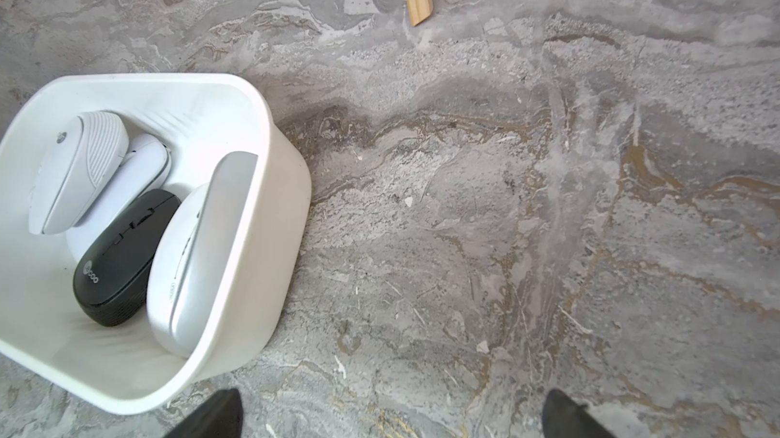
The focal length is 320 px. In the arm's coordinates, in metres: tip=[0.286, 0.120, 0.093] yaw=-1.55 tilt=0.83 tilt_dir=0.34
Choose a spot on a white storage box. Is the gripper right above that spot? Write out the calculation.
White storage box: pixel (13, 305)
Going straight down, the gripper lands at: (444, 375)
Gap right in the picture ≈ -0.276 m
Gap up in the picture ≈ 0.034 m
Picture right, in the arm's axes = (cos(yaw), sin(yaw)) = (cos(-1.55), sin(-1.55)) = (0.021, -1.000)
Picture up, in the arm's axes = (-sin(yaw), cos(yaw)) = (1.000, 0.021)
Move = gap right * picture right + gap up * picture up = -0.276 * (0.021, -1.000) + 0.034 * (1.000, 0.021) = (0.028, 0.277) m
Goal = tip + move = (0.286, 0.120) + (0.028, 0.277) = (0.314, 0.397) m
Length of the move = sqrt(0.028^2 + 0.277^2) = 0.278 m
Lined up (within 0.02 m)? 0.278 >= 0.02, so no
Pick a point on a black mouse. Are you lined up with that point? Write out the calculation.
Black mouse: pixel (112, 269)
Going straight down, the gripper lands at: (444, 375)
Gap right in the picture ≈ -0.219 m
Gap up in the picture ≈ 0.058 m
Picture right, in the arm's axes = (cos(yaw), sin(yaw)) = (cos(-1.55), sin(-1.55)) = (0.021, -1.000)
Picture up, in the arm's axes = (-sin(yaw), cos(yaw)) = (1.000, 0.021)
Move = gap right * picture right + gap up * picture up = -0.219 * (0.021, -1.000) + 0.058 * (1.000, 0.021) = (0.053, 0.220) m
Goal = tip + move = (0.286, 0.120) + (0.053, 0.220) = (0.339, 0.340) m
Length of the move = sqrt(0.053^2 + 0.220^2) = 0.226 m
Lined up (within 0.02 m)? 0.226 >= 0.02, so no
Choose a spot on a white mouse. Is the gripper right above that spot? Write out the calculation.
White mouse: pixel (84, 159)
Going straight down, the gripper lands at: (444, 375)
Gap right in the picture ≈ -0.240 m
Gap up in the picture ≈ 0.128 m
Picture right, in the arm's axes = (cos(yaw), sin(yaw)) = (cos(-1.55), sin(-1.55)) = (0.021, -1.000)
Picture up, in the arm's axes = (-sin(yaw), cos(yaw)) = (1.000, 0.021)
Move = gap right * picture right + gap up * picture up = -0.240 * (0.021, -1.000) + 0.128 * (1.000, 0.021) = (0.123, 0.243) m
Goal = tip + move = (0.286, 0.120) + (0.123, 0.243) = (0.409, 0.363) m
Length of the move = sqrt(0.123^2 + 0.243^2) = 0.272 m
Lined up (within 0.02 m)? 0.272 >= 0.02, so no
